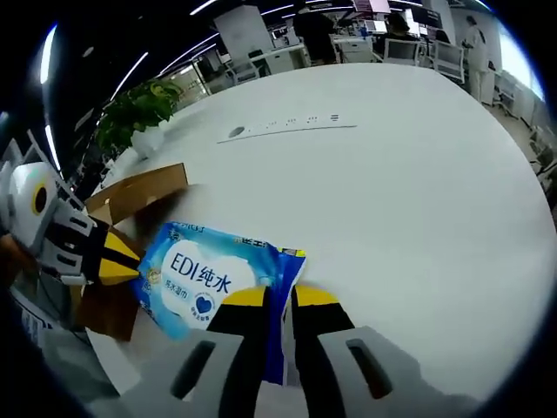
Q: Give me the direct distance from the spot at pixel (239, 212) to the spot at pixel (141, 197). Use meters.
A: 0.144 m.
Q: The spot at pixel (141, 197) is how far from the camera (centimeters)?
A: 20.1 cm.
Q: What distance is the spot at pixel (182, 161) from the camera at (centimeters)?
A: 39.6 cm.
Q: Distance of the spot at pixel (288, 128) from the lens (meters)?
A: 0.318 m.
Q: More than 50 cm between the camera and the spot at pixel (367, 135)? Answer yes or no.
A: No.
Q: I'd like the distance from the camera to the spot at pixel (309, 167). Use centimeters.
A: 23.5 cm.
